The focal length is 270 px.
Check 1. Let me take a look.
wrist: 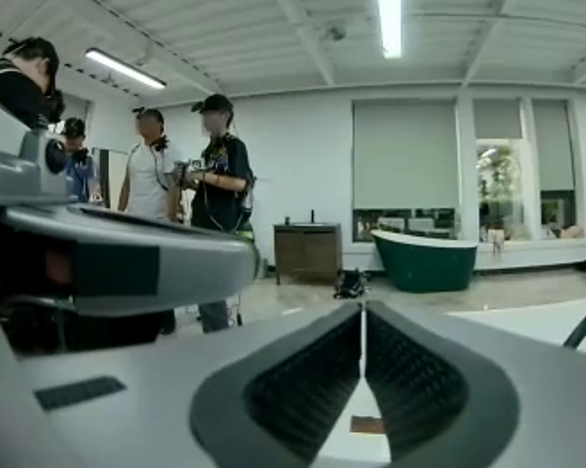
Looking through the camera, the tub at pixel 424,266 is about 9.0 feet away.
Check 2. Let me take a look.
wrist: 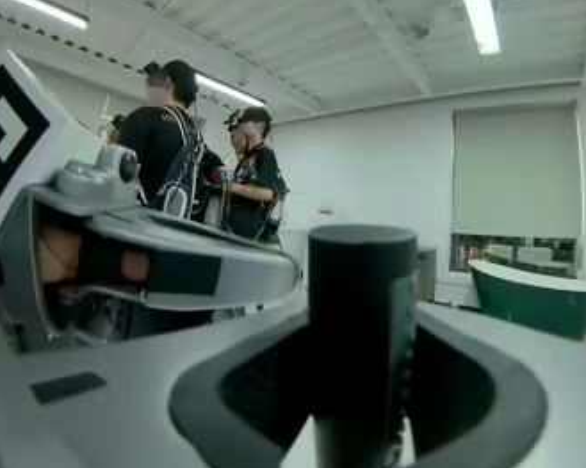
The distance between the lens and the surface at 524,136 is 7.2 feet.
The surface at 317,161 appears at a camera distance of 13.9 feet.
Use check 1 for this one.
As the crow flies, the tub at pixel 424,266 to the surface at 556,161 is 8.6 feet.
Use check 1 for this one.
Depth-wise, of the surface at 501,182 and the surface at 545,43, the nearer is the surface at 545,43.
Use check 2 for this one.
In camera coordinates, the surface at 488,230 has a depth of 8.7 feet.
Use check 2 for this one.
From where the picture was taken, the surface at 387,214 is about 11.4 feet away.
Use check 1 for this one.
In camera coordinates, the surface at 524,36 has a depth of 5.5 feet.
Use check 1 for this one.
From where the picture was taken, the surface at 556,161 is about 8.4 feet away.
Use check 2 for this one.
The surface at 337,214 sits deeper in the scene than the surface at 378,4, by 7.8 feet.
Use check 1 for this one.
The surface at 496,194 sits 10.0 feet from the camera.
